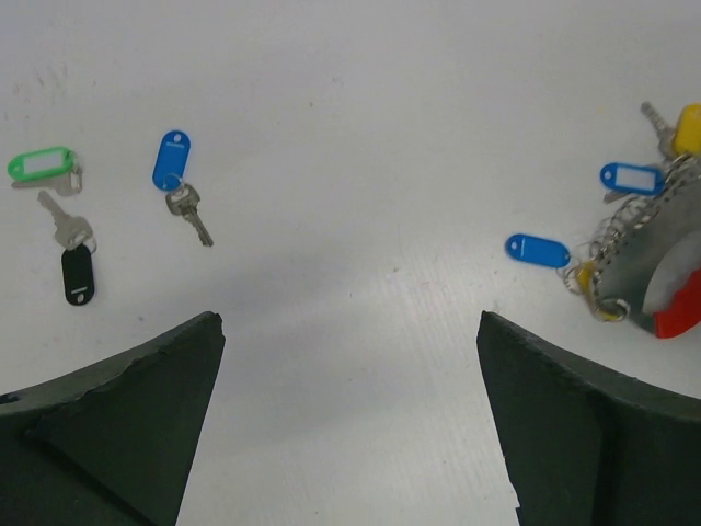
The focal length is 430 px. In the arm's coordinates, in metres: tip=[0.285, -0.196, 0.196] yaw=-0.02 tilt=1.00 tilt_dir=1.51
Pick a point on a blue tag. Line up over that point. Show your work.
Blue tag: at (621, 178)
Where the gripper would land: (340, 320)
Offset right in the image ≈ 0.220 m
Offset up in the image ≈ 0.113 m
Image right, in the arm's axes = (cos(yaw), sin(yaw)) = (cos(-0.02), sin(-0.02)) = (1.000, -0.020)
Image up, in the arm's axes = (-sin(yaw), cos(yaw)) = (0.020, 1.000)
Move = offset right × image right + offset up × image up = 0.220 × (1.000, -0.020) + 0.113 × (0.020, 1.000) = (0.222, 0.109) m
Goal = tip + move = (0.285, -0.196) + (0.222, 0.109) = (0.507, -0.087) m
Distance to move = √(0.222² + 0.109²) = 0.247 m
Lined up to begin with (within 0.02 m)? 0.247 ≥ 0.02, so no
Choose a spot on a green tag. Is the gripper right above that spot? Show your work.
Green tag: at (52, 161)
Where the gripper would land: (340, 320)
Offset right in the image ≈ -0.221 m
Offset up in the image ≈ 0.118 m
Image right, in the arm's axes = (cos(yaw), sin(yaw)) = (cos(-0.02), sin(-0.02)) = (1.000, -0.020)
Image up, in the arm's axes = (-sin(yaw), cos(yaw)) = (0.020, 1.000)
Move = offset right × image right + offset up × image up = -0.221 × (1.000, -0.020) + 0.118 × (0.020, 1.000) = (-0.219, 0.122) m
Goal = tip + move = (0.285, -0.196) + (-0.219, 0.122) = (0.066, -0.074) m
Distance to move = √((-0.219)² + 0.122²) = 0.251 m
Lined up (within 0.02 m)? 0.251 ≥ 0.02, so no
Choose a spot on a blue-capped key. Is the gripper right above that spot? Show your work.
Blue-capped key: at (169, 170)
Where the gripper would land: (340, 320)
Offset right in the image ≈ -0.132 m
Offset up in the image ≈ 0.112 m
Image right, in the arm's axes = (cos(yaw), sin(yaw)) = (cos(-0.02), sin(-0.02)) = (1.000, -0.020)
Image up, in the arm's axes = (-sin(yaw), cos(yaw)) = (0.020, 1.000)
Move = offset right × image right + offset up × image up = -0.132 × (1.000, -0.020) + 0.112 × (0.020, 1.000) = (-0.130, 0.115) m
Goal = tip + move = (0.285, -0.196) + (-0.130, 0.115) = (0.155, -0.081) m
Distance to move = √((-0.130)² + 0.115²) = 0.174 m
Lined up (within 0.02 m)? 0.174 ≥ 0.02, so no
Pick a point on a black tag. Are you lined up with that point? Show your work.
Black tag: at (77, 262)
Where the gripper would land: (340, 320)
Offset right in the image ≈ -0.197 m
Offset up in the image ≈ 0.040 m
Image right, in the arm's axes = (cos(yaw), sin(yaw)) = (cos(-0.02), sin(-0.02)) = (1.000, -0.020)
Image up, in the arm's axes = (-sin(yaw), cos(yaw)) = (0.020, 1.000)
Move = offset right × image right + offset up × image up = -0.197 × (1.000, -0.020) + 0.040 × (0.020, 1.000) = (-0.196, 0.044) m
Goal = tip + move = (0.285, -0.196) + (-0.196, 0.044) = (0.089, -0.152) m
Distance to move = √((-0.196)² + 0.044²) = 0.201 m
Lined up (within 0.02 m)? 0.201 ≥ 0.02, so no
